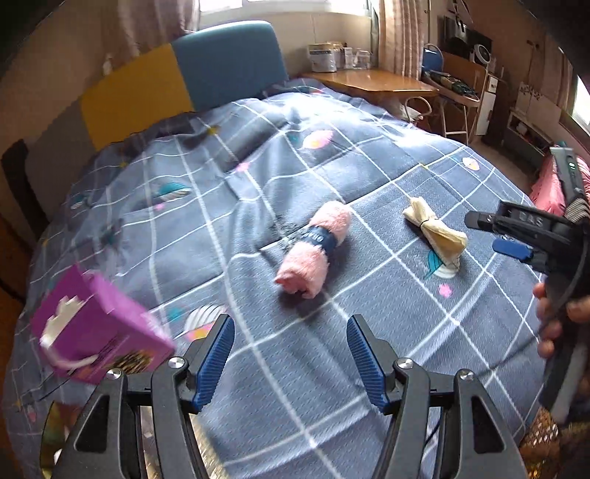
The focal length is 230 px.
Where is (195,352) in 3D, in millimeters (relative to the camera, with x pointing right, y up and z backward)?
(-40, -40, -83)

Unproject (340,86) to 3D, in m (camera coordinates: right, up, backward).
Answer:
(0.203, 0.690, -0.705)

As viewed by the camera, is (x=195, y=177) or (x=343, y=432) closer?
(x=343, y=432)

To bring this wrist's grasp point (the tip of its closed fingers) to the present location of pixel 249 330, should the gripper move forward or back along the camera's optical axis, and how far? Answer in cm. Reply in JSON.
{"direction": "forward", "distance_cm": 10.0}

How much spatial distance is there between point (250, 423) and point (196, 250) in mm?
243

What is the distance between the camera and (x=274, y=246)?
300mm

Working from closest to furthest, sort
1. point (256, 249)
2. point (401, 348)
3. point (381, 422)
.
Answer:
point (381, 422)
point (401, 348)
point (256, 249)

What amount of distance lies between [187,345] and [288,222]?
21.3cm

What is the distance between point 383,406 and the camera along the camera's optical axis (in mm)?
61

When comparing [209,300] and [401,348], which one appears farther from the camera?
[209,300]

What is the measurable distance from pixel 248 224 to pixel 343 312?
180 millimetres

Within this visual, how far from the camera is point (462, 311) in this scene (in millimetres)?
215

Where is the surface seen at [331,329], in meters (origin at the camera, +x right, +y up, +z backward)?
(0.045, -0.078, -0.233)

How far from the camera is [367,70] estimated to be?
0.889 metres

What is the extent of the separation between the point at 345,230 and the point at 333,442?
0.786 feet

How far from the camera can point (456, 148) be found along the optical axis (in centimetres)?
41.2

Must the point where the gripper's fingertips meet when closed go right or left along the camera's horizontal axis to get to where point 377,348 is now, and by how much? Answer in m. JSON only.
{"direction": "right", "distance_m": 0.037}

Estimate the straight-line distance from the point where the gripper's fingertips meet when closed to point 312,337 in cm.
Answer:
11.4

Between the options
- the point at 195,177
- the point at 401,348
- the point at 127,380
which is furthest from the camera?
the point at 195,177

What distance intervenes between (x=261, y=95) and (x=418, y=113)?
745 millimetres

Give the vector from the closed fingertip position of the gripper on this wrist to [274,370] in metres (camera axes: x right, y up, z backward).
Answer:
(-0.016, -0.081, -0.080)

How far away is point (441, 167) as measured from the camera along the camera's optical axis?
0.368 meters

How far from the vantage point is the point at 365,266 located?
272 mm

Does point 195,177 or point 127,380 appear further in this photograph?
point 195,177

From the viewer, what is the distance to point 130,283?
0.283 metres

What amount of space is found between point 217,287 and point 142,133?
2.142 ft

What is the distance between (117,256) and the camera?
0.327 m
